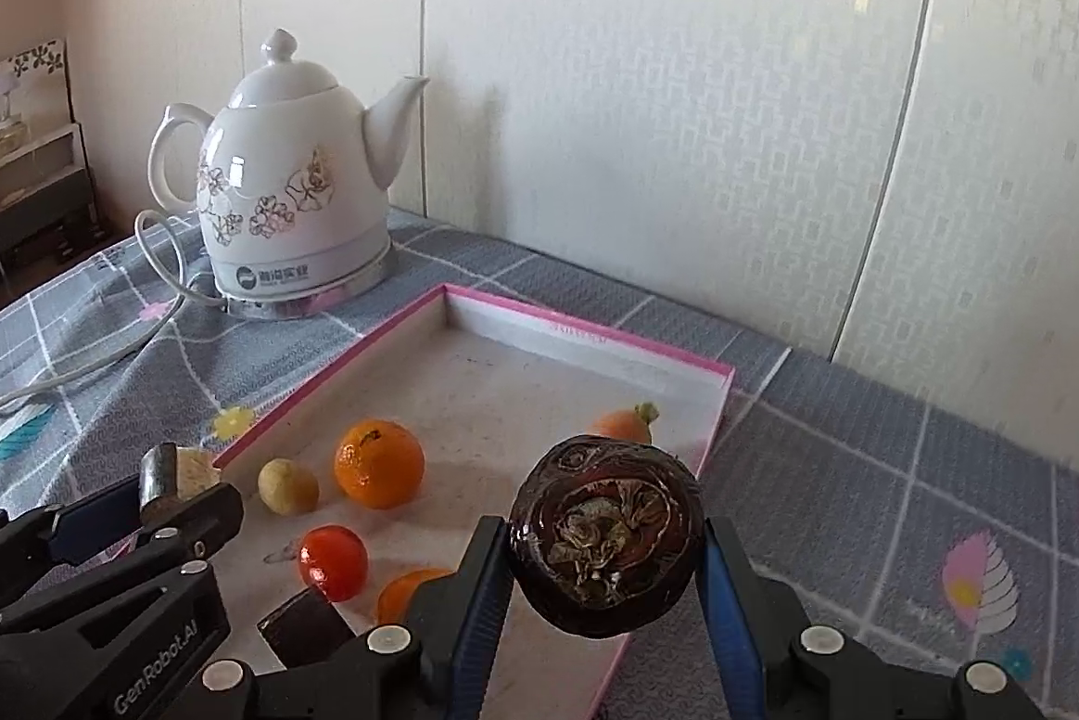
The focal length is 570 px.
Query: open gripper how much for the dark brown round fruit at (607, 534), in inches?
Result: ~1.5 inches
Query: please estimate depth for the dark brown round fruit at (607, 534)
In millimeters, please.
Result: ~107 millimeters
